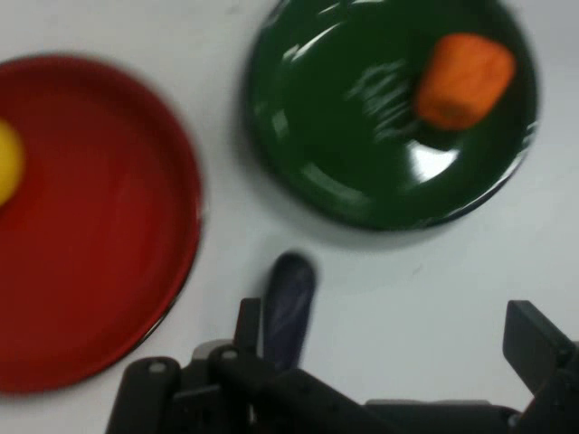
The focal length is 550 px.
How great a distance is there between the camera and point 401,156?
0.43 metres

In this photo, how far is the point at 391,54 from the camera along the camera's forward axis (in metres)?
0.46

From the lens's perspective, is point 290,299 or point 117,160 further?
point 117,160

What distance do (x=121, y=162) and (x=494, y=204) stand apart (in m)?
0.29

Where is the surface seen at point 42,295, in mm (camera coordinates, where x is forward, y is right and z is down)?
(408, -182, 58)

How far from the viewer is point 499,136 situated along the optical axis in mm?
431

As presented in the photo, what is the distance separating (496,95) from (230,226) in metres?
0.22

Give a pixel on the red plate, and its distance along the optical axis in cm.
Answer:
(90, 226), 42.1 cm

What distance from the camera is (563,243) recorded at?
0.42 metres

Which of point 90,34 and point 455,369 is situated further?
point 90,34

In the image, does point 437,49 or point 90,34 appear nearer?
point 437,49

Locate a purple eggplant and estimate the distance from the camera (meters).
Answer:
[289, 304], 0.367 meters

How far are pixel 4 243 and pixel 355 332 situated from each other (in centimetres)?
27.2

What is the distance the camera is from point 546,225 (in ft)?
1.40

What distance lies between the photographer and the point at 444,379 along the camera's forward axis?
1.307ft

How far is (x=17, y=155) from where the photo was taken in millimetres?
409

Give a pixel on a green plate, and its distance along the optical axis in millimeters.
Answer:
(344, 145), 436 millimeters

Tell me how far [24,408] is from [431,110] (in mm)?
368

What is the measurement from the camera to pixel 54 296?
40.8 centimetres

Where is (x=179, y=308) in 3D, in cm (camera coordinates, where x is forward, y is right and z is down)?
(40.9, -8.2, 6.9)

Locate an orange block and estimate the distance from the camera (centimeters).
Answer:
(464, 80), 39.4 centimeters
